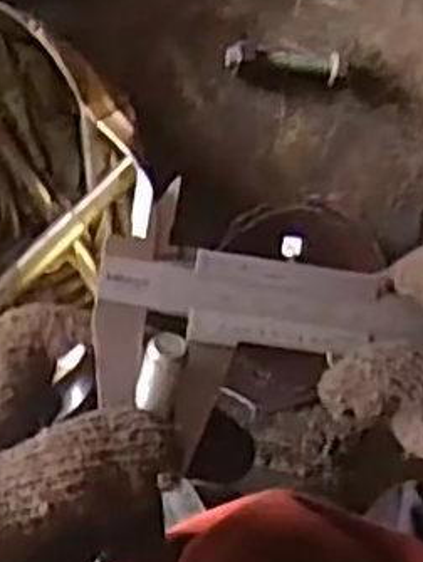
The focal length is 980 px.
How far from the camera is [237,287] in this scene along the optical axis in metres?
0.295

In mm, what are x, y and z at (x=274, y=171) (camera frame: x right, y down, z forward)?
(32, -57, 537)

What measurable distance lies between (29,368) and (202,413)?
5.4 cm

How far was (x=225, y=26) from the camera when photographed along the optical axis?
0.533m

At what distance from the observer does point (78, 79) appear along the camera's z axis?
451 millimetres

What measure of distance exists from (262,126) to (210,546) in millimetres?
249

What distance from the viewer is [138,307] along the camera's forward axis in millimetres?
292

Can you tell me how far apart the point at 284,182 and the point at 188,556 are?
235 millimetres

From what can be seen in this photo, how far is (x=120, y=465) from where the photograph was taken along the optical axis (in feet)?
0.896

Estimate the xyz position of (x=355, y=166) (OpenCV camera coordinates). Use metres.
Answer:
(0.075, -0.060, 0.543)

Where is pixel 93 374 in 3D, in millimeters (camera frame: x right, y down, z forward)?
(-36, 28, 293)

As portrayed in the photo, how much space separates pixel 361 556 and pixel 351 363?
124 millimetres

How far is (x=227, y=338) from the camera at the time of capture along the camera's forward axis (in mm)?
296

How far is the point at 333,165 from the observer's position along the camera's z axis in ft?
1.779

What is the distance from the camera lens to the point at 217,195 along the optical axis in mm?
535

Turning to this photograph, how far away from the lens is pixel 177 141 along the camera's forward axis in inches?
20.87
